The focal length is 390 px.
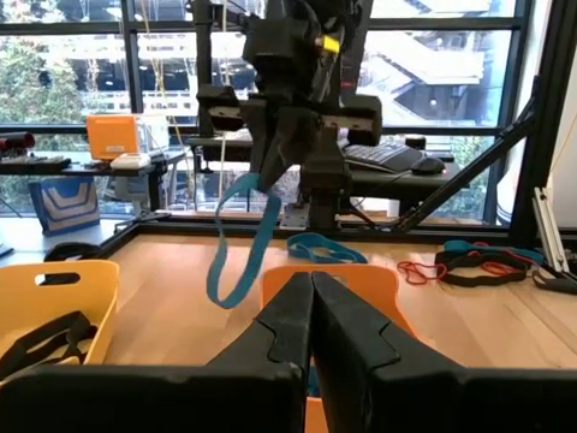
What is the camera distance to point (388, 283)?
0.406m

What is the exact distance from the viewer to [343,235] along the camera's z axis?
0.718m

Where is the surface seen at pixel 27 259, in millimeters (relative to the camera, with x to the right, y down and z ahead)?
(-1784, 291, 2574)

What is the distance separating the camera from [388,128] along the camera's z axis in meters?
3.400

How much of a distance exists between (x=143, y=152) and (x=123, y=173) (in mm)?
226

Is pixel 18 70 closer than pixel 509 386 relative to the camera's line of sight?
No

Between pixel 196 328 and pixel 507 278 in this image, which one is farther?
pixel 507 278

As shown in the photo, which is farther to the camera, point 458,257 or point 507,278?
point 458,257

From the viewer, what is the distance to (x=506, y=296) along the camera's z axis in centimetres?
52.2

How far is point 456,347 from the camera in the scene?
413 millimetres

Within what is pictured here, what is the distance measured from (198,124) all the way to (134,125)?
3.490 feet

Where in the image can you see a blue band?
(244, 241)

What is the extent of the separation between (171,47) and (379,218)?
299.9 cm

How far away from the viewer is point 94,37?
123.81 inches

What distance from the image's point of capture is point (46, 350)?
35.9cm

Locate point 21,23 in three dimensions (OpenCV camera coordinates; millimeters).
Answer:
(-2199, -1587, 3111)

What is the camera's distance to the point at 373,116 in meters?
0.351

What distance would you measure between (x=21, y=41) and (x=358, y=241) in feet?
12.135
